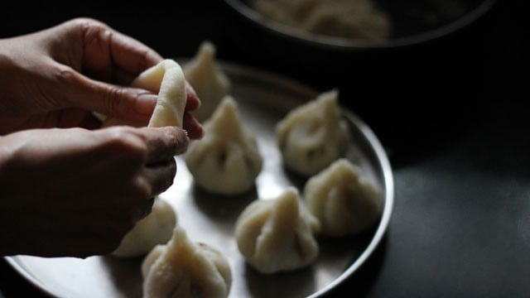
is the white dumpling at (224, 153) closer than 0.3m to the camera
no
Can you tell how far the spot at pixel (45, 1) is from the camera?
I'd estimate 75.0cm.
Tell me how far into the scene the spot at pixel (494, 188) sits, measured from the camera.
61.5cm.
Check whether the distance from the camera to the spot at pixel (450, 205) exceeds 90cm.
no
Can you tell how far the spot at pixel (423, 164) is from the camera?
Somewhere near 62.9cm.
